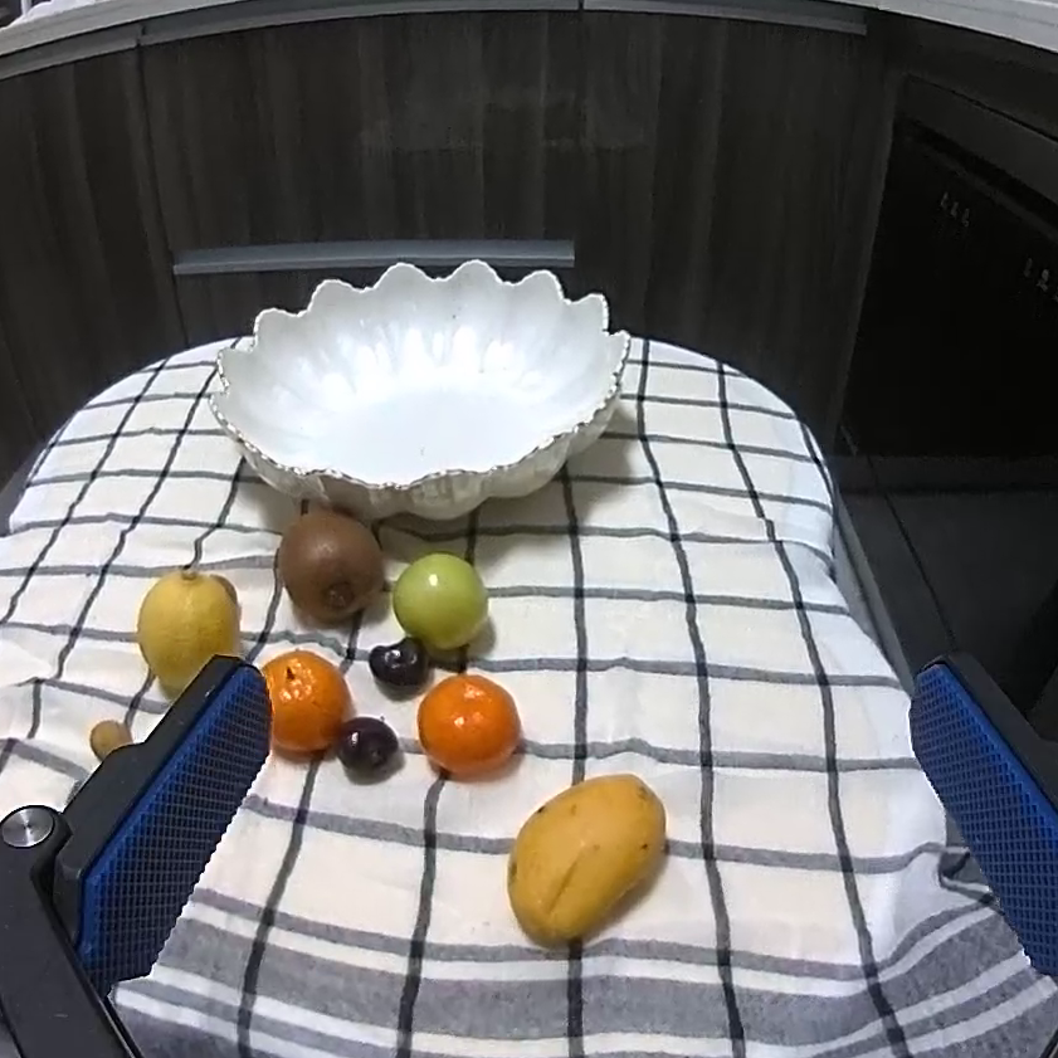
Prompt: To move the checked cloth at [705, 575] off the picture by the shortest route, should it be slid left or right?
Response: Right

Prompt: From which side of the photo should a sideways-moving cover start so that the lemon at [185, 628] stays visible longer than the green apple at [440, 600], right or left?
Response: Right

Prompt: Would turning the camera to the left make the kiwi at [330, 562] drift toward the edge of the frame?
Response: No

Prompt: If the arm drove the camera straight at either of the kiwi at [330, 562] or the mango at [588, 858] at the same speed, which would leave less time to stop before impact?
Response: The mango

